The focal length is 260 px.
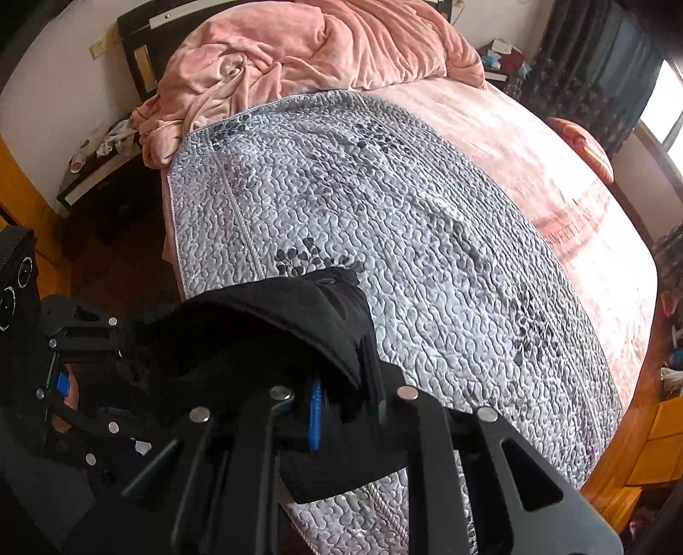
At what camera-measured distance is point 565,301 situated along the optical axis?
0.452 m

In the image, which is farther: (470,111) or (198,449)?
(470,111)

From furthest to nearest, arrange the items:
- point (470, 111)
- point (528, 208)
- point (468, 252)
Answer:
1. point (470, 111)
2. point (528, 208)
3. point (468, 252)

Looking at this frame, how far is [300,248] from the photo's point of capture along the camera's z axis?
476mm

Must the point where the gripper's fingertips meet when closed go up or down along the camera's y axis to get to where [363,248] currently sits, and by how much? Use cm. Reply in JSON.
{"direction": "up", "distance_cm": 9.6}

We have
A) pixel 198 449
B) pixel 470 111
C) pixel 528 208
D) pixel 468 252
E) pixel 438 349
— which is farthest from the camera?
pixel 470 111

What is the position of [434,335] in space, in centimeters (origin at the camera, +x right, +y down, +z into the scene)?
(15.3, 9.2, 41.5)

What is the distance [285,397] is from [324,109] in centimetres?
82.2

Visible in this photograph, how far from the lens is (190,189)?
552mm

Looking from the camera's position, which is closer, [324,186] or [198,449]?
[198,449]

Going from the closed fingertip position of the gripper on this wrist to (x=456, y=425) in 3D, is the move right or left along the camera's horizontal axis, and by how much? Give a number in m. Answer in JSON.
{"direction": "right", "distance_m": 0.033}

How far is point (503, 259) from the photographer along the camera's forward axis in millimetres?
483

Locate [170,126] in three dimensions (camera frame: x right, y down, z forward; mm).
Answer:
(-477, -426, 508)

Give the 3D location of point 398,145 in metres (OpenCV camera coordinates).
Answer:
(0.147, -0.357, 0.616)

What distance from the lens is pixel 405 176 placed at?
1.853 feet

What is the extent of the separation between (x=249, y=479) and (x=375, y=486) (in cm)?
39.7

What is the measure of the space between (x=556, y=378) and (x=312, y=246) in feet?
1.871

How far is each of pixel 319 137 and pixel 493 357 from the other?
64.8 centimetres

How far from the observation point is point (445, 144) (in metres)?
0.643

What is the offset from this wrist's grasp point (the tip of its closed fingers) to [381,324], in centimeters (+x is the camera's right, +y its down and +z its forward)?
(6.1, 3.5, 29.2)

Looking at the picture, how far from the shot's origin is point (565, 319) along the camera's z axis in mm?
433

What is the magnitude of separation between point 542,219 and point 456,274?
1.268 ft

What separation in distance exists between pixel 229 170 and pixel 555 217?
36.13 inches

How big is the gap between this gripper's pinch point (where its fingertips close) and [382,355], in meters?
0.289

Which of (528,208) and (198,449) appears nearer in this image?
(198,449)

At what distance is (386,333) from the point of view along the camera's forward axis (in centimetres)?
41.6

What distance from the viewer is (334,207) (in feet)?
1.701
